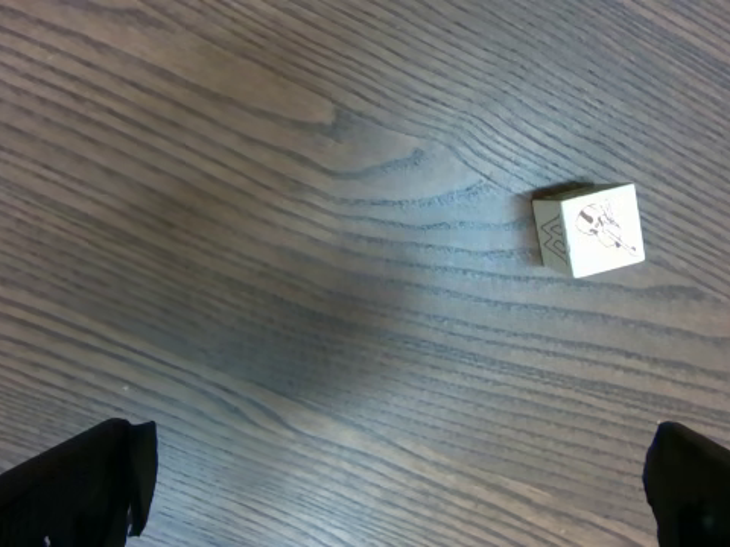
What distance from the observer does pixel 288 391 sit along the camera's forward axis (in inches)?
8.62

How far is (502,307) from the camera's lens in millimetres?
219

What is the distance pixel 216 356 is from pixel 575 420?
0.168 m

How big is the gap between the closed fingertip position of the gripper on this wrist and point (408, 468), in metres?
0.146

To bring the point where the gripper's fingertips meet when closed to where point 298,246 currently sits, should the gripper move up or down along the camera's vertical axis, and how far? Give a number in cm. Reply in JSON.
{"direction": "up", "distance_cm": 4.5}

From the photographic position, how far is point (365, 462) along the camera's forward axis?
22.6 centimetres

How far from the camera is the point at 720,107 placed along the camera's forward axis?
0.211 metres

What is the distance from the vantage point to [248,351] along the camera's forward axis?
0.215 meters

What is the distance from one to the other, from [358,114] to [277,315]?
9.1 centimetres

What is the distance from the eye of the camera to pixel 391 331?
21.8 cm

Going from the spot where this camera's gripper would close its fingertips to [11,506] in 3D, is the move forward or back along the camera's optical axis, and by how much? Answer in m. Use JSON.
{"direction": "back", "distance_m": 0.025}

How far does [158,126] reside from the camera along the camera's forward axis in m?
0.199

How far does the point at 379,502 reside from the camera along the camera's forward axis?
230 millimetres

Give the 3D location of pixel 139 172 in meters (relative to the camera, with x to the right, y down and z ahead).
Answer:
(-0.091, -0.041, 0.202)

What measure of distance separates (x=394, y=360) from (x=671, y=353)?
0.132 m

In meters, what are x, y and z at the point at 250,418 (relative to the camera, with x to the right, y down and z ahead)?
(-0.051, 0.064, 0.220)

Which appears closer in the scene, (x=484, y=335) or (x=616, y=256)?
(x=616, y=256)

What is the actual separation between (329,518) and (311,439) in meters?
0.041

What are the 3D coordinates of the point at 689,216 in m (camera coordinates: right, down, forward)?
(0.148, -0.026, 0.218)

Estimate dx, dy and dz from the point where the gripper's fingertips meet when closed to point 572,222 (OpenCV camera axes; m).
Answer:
(0.076, -0.053, 0.089)

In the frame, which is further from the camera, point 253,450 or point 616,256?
point 253,450

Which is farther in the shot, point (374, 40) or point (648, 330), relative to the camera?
point (648, 330)

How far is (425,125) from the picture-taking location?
0.205 meters

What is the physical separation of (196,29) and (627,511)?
29.4 centimetres

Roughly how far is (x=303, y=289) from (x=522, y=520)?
0.155 meters
